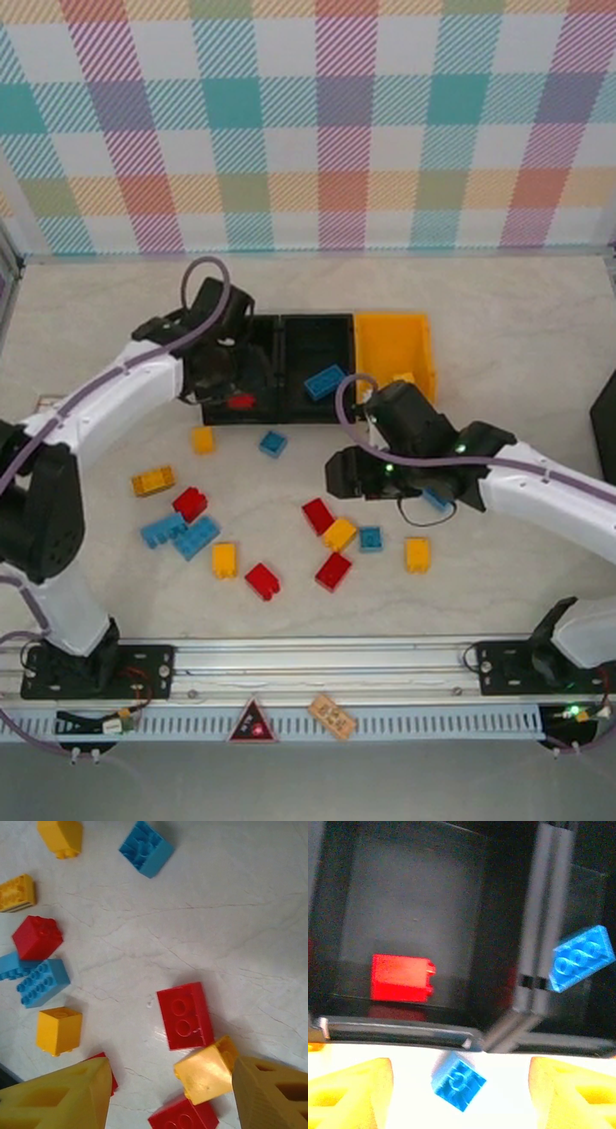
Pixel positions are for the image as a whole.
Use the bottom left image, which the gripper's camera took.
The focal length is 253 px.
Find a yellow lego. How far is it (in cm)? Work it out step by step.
Position in the image: (205, 1072)
Opposite edges: (199, 1049), (221, 1094)
Size in the image = sqrt((221 - 199)^2 + (1094 - 1049)^2) = 50 px
Physical size: about 3.3 cm
Distance from the camera = focal length * physical size / size in the image = 253 * 3.3 / 50 = 16.7 cm
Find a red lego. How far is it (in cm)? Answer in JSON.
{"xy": [185, 1015], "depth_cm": 19.2}
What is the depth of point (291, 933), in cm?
17.4
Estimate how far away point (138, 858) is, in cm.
21.3
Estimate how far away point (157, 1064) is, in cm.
23.0
